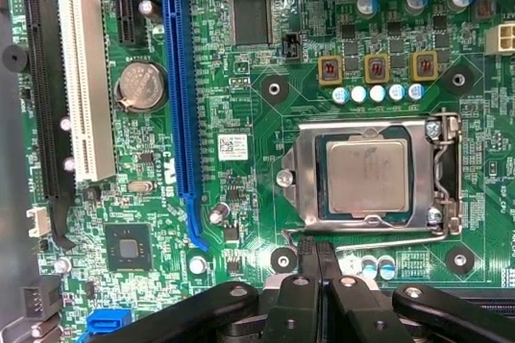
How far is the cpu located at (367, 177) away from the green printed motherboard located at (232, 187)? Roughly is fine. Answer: roughly 6 centimeters
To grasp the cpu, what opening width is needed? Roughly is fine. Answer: roughly 3 centimeters
